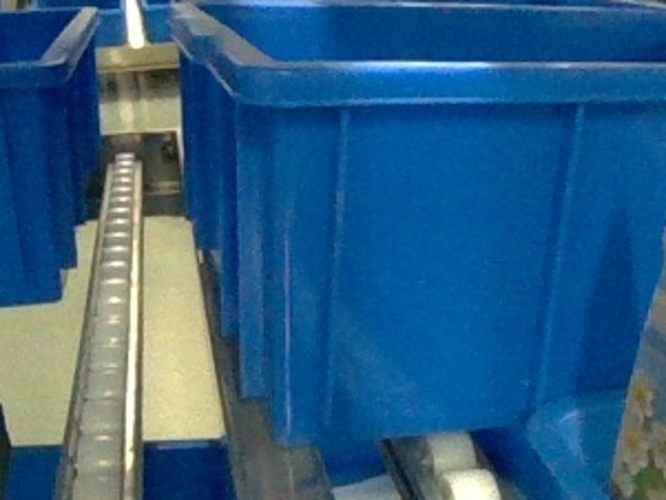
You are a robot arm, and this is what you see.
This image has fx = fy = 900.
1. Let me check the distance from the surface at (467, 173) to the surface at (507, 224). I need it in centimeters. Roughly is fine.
3
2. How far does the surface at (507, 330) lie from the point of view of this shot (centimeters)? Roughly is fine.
40
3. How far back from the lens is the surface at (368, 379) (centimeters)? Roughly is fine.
39
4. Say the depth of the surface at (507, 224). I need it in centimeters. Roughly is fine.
38
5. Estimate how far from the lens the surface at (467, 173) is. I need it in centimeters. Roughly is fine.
36
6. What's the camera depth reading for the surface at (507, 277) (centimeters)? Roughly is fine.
39
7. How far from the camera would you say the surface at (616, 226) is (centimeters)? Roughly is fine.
39
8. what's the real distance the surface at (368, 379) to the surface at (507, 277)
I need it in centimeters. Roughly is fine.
7
